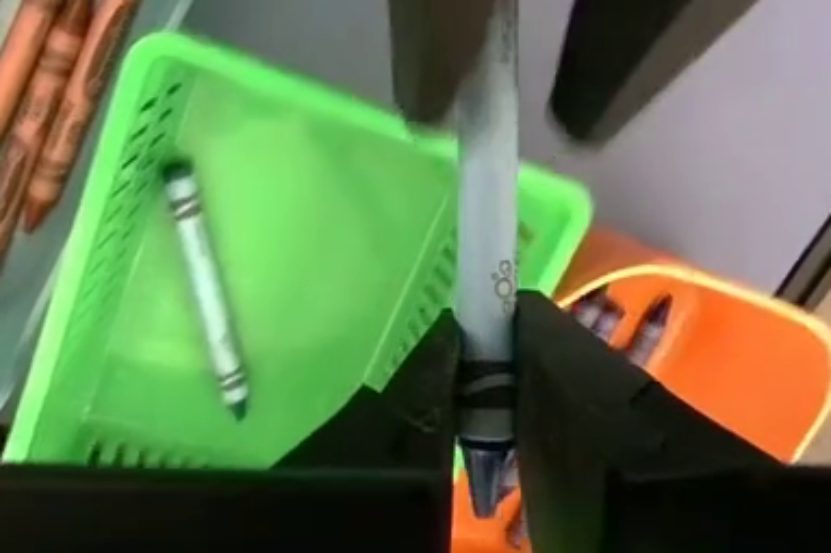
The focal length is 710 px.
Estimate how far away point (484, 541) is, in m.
0.271
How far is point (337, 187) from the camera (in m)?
0.216
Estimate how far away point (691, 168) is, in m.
0.240
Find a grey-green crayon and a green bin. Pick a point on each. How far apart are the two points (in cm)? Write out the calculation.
Grey-green crayon: at (491, 200), depth ≈ 9.8 cm
Green bin: at (317, 155), depth ≈ 21.1 cm
Gap across the image ≈ 3.8 cm
Depth gap = 21.1 − 9.8 = 11.3 cm
Straight-line distance = √(gap across the image² + depth gap²) = √(3.8² + 11.3²) = 11.9 cm
